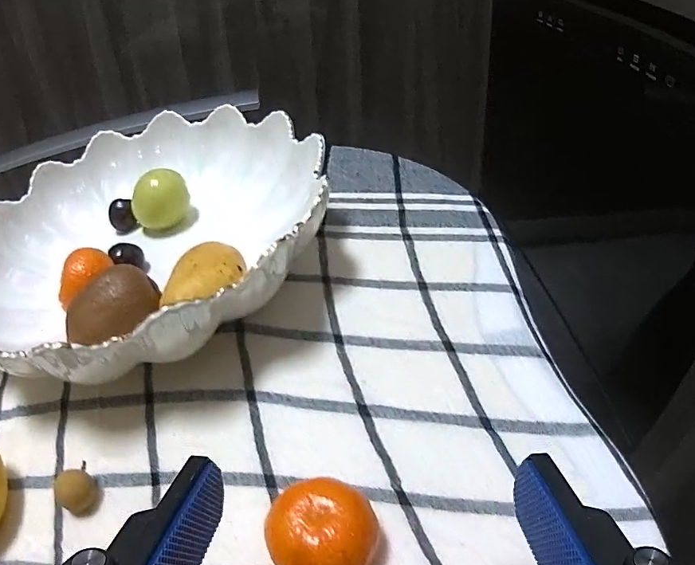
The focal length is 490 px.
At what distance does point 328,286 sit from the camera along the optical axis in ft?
1.061

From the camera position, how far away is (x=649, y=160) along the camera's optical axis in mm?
416

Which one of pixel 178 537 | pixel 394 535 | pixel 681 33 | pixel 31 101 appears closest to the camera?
pixel 178 537

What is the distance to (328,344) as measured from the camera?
11.18 inches

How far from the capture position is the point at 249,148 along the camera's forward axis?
391 mm

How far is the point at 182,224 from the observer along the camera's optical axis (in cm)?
38.0

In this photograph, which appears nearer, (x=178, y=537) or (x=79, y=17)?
(x=178, y=537)

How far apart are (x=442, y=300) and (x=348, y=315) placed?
60mm

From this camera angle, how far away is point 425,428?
9.23 inches

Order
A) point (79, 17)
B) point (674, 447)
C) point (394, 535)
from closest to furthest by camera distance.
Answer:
point (394, 535)
point (674, 447)
point (79, 17)

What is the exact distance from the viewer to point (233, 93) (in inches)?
31.44

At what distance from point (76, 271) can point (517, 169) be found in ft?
2.208

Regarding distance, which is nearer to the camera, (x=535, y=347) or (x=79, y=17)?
(x=535, y=347)

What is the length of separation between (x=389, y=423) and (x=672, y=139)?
37.2cm

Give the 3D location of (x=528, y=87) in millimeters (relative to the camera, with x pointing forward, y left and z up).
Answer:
(653, -261, 294)

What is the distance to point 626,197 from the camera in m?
0.472

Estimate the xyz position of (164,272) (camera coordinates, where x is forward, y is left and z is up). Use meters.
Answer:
(0.336, 0.131, 0.009)

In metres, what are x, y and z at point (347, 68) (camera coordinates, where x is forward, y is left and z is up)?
(0.795, 0.003, 0.370)

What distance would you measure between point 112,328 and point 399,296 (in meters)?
0.174

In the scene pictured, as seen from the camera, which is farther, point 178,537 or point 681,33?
point 681,33

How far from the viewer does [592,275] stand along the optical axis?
0.581 meters

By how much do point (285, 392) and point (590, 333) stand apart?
1.635 feet

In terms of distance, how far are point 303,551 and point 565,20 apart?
616mm
